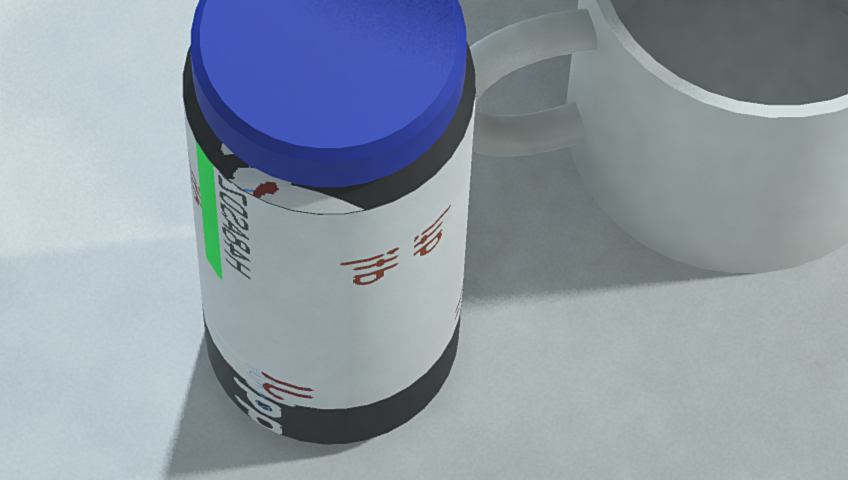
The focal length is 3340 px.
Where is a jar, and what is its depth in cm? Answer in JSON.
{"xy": [330, 205], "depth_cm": 67.9}
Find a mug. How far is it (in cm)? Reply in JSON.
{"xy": [686, 137], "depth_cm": 76.3}
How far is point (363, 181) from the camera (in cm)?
67.4
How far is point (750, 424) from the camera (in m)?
0.798
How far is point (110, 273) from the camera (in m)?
0.813
